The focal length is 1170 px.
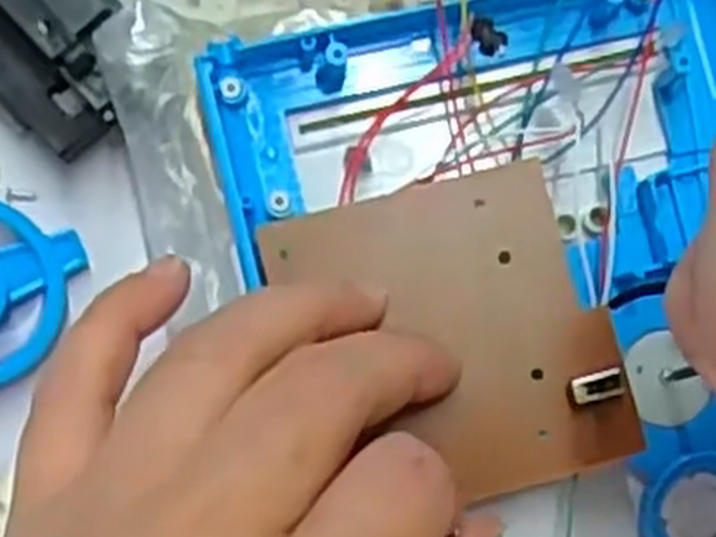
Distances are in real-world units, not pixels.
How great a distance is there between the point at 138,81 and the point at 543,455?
0.426 ft

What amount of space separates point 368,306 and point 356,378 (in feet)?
0.122

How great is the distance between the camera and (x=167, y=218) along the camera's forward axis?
0.286 m

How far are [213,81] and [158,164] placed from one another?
0.025 meters

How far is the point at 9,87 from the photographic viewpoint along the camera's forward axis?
0.989 feet

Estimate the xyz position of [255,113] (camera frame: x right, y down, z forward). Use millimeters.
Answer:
(-24, -36, 279)

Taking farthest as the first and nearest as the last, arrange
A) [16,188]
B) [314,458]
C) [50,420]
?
[16,188] → [50,420] → [314,458]

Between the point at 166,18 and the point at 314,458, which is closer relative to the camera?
the point at 314,458

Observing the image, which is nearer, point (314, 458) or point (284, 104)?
point (314, 458)

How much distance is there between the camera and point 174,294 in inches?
9.83

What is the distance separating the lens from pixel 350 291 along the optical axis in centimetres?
25.0

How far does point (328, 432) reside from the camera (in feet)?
0.692

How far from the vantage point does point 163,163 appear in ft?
0.931

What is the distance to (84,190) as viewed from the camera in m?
0.317

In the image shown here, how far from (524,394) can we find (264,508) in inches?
3.26

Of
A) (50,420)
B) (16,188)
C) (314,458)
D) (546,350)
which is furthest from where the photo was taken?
(16,188)

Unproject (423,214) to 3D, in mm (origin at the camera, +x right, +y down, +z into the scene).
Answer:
(15, -13, 270)

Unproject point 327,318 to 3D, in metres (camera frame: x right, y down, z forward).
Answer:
(-0.006, 0.010, 0.244)

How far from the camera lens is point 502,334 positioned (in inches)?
10.46

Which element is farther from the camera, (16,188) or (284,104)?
(16,188)

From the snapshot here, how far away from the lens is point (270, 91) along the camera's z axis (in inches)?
11.06

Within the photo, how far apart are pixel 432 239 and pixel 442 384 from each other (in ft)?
0.128
